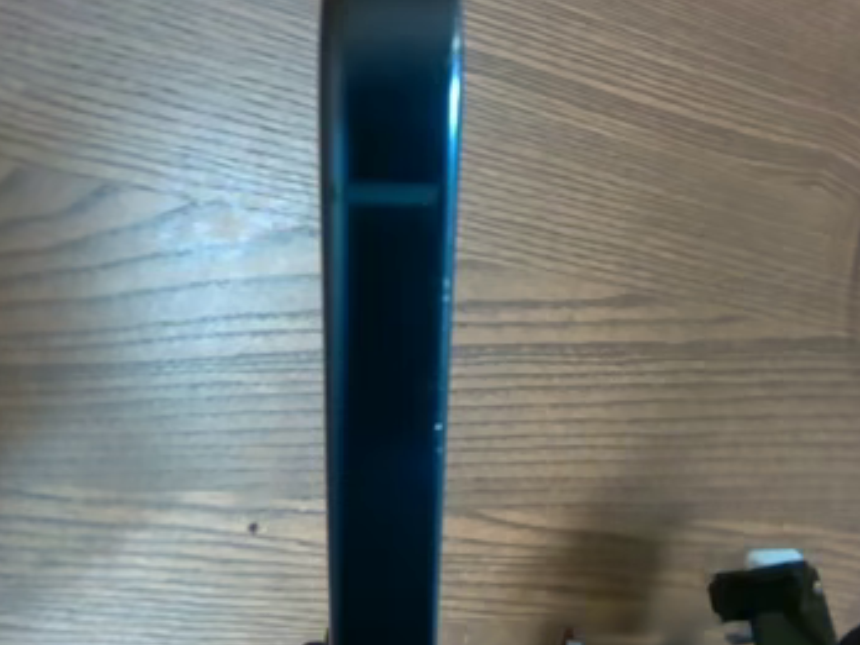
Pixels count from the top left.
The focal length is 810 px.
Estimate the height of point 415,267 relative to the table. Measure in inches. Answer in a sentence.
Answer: Its height is 11.0 in.
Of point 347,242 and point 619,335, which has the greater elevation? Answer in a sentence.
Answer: It's point 347,242.
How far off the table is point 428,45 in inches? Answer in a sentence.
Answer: Its height is 11.2 in.
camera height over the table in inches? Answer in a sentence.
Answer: The camera is at 13.2 in.
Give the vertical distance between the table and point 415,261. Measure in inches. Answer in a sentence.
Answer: Its height is 11.1 in.
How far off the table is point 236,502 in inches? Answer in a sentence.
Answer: It's 0.0 in up.
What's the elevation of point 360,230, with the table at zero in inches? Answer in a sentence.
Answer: Its height is 11.0 in.
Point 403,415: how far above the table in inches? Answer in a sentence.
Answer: It's 10.9 in up.
